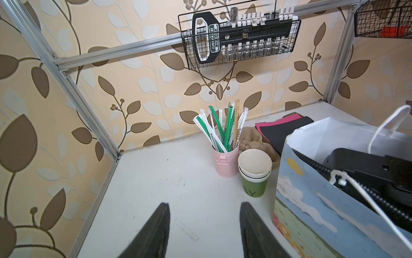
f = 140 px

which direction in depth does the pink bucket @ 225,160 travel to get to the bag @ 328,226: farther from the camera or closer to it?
Closer.
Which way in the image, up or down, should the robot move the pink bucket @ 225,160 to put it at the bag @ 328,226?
Down.
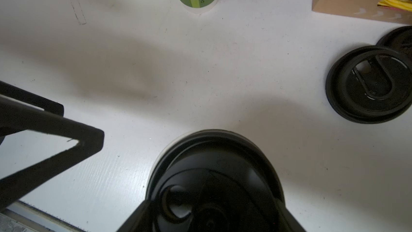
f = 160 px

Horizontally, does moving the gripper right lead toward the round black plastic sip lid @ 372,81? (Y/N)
Y.
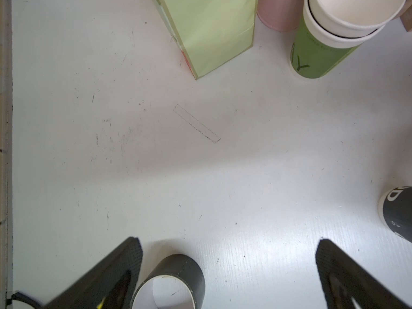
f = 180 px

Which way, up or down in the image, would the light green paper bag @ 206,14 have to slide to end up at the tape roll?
Down.
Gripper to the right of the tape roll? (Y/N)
Y.
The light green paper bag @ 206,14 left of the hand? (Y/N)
Y.
